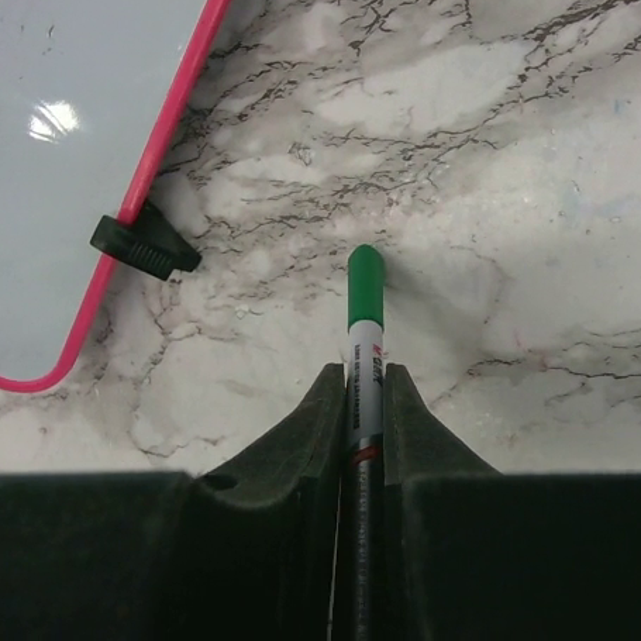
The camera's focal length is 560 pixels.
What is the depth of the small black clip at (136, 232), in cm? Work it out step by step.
Real span ≈ 4.0 cm
Edges: (103, 216), (198, 263)
Span in the image = √((198 − 103)² + (263 − 216)²) = 106 px
Depth = focal length × real span / span in the image = 560 × 4.0 / 106 = 21.1 cm
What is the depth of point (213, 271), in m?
0.23
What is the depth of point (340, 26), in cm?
19.7
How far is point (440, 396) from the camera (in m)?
0.20
